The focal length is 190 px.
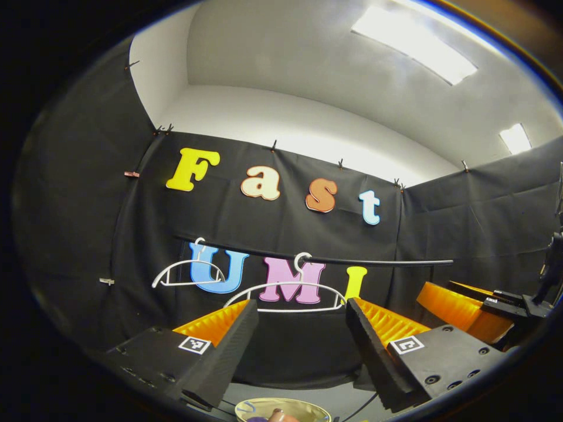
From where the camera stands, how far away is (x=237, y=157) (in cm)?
118.4

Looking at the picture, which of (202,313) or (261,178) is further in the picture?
(261,178)

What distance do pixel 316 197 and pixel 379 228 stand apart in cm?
50.8

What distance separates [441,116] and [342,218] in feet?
6.65

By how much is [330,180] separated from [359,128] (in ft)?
4.05

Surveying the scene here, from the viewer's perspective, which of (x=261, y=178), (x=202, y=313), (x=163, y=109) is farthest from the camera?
(x=163, y=109)

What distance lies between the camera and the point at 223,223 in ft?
3.37

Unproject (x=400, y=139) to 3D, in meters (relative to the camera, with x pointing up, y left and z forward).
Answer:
(1.082, -1.528, 1.932)

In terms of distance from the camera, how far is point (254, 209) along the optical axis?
43.02 inches

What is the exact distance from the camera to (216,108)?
69.82 inches

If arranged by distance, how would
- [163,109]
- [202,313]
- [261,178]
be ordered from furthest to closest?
[163,109], [261,178], [202,313]

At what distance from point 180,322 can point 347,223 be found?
126.1 centimetres

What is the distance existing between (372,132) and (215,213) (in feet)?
6.58

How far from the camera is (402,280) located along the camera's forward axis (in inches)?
39.88

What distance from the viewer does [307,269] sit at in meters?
1.01

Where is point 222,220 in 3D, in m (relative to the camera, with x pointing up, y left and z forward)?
(-0.057, 0.336, 1.030)

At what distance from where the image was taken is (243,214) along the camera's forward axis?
1071 mm

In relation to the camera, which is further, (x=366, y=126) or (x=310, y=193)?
(x=366, y=126)

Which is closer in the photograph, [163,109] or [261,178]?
[261,178]

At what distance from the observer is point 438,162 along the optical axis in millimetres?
1948

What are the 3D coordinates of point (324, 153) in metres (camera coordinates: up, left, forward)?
(0.646, -0.406, 1.727)

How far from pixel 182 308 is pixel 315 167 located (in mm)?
1341

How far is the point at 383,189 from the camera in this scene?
1.26 meters
